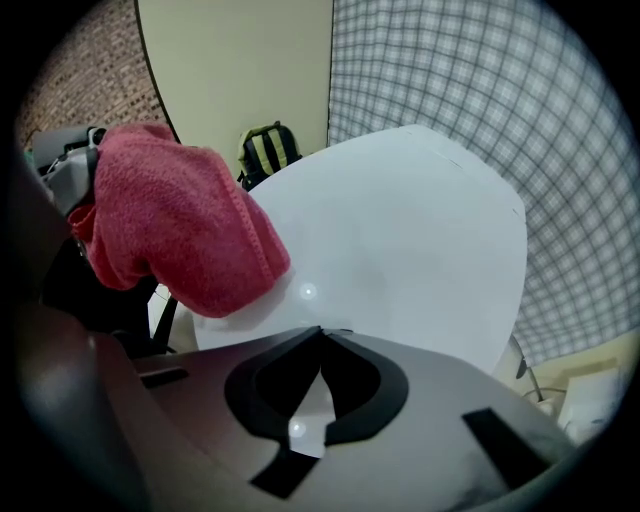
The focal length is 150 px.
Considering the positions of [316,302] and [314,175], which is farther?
[314,175]

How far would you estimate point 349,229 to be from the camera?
0.560ft

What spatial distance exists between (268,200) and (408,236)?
0.587ft

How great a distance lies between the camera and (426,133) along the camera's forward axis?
30.5 centimetres

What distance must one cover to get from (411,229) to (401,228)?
0.55 inches

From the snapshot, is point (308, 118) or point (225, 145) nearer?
point (225, 145)

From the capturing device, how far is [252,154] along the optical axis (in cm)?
53.5

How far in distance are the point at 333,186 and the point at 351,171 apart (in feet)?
0.15

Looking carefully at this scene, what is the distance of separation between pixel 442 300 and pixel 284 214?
20.8 cm

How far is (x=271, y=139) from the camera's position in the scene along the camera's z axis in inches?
20.62

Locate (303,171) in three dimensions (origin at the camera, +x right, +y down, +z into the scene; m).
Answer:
(-0.023, -0.122, 0.201)

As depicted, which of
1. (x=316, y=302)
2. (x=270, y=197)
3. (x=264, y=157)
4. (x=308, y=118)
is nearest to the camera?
(x=316, y=302)

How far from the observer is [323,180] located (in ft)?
0.64

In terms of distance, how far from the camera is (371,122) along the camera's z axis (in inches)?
21.84

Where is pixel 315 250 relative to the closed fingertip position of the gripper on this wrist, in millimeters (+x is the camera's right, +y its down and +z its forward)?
(2, -58, 53)

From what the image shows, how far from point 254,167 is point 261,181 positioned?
7.4 centimetres

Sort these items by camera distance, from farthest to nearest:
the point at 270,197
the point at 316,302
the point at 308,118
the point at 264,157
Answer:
1. the point at 308,118
2. the point at 264,157
3. the point at 270,197
4. the point at 316,302

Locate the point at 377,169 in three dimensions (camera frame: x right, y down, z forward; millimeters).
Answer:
(93, -138, 214)

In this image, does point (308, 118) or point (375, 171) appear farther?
point (308, 118)

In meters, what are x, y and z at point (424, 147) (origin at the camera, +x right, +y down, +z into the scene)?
(0.242, -0.250, 0.261)

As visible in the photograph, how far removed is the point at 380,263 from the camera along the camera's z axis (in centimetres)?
15.4

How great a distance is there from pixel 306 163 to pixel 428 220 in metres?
0.20

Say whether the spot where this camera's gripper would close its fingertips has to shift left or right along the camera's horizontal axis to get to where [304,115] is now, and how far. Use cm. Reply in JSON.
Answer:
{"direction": "left", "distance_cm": 8.2}

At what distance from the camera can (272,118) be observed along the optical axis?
60.5 cm

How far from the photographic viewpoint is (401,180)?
20.6 centimetres

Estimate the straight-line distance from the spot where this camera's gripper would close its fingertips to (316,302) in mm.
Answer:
37
